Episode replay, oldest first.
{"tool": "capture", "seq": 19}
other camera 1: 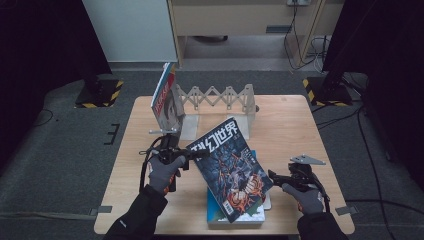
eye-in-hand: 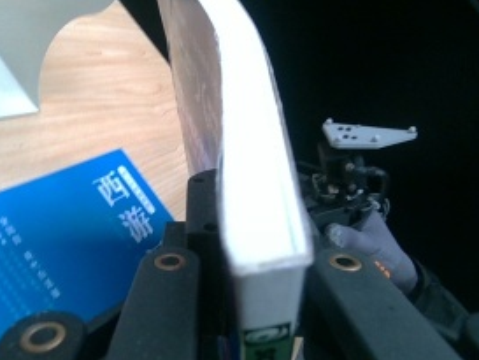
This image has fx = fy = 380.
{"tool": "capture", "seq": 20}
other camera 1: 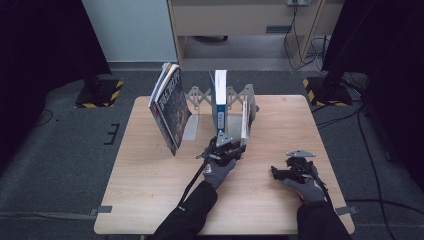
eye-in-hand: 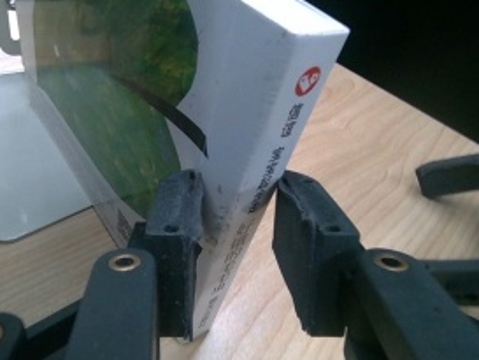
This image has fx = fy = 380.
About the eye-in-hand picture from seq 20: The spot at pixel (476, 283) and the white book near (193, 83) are 16.6 cm apart.
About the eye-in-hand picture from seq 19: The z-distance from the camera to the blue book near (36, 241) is 21.3 cm.
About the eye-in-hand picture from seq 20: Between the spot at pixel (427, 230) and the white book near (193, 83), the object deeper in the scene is the spot at pixel (427, 230).
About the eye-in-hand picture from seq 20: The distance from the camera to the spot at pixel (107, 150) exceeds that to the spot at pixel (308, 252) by 7.4 cm.
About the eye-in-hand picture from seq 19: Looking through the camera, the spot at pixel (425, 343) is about 5.6 cm away.
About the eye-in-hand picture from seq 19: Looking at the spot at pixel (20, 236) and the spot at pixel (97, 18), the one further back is the spot at pixel (97, 18).
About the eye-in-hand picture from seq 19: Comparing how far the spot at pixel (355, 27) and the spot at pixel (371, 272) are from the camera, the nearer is the spot at pixel (371, 272).
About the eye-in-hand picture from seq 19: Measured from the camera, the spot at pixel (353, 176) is 34.4 cm away.
